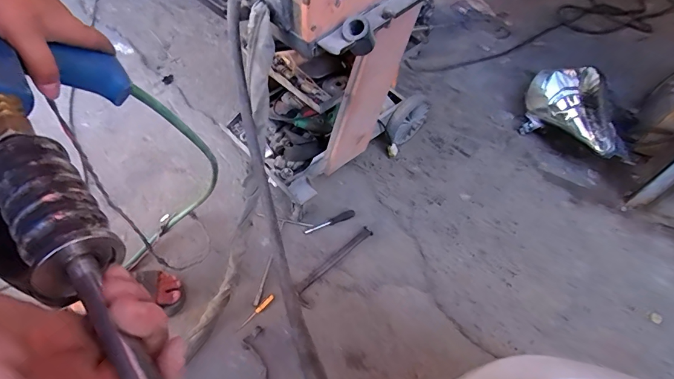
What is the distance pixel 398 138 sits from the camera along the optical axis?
1.37m

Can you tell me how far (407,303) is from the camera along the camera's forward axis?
1082mm

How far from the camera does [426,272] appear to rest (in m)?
1.15

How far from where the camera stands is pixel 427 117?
1412 mm

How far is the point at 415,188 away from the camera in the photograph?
1.32 m

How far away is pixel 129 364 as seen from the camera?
0.19 meters

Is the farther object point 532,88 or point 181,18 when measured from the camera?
point 181,18

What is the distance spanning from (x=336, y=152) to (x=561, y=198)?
0.76 m

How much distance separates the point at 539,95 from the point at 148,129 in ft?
4.67

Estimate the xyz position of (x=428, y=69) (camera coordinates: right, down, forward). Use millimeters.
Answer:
(388, -505, 1666)

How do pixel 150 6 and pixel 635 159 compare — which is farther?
pixel 150 6

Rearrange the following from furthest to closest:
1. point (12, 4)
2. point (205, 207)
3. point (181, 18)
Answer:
point (181, 18)
point (205, 207)
point (12, 4)

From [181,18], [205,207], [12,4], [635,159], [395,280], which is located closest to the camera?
[12,4]

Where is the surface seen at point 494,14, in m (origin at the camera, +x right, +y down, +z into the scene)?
(0.788, -0.873, 1.969)

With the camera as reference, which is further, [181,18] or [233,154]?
[181,18]

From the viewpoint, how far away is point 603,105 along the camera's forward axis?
1.24 m

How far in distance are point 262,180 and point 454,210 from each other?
0.72 m

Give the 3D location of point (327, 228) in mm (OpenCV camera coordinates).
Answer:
(-30, 119, 1205)

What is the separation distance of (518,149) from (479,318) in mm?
627

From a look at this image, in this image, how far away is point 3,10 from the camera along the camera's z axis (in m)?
0.32

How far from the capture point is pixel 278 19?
0.72 metres

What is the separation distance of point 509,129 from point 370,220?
2.218 feet

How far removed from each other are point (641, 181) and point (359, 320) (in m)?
1.03
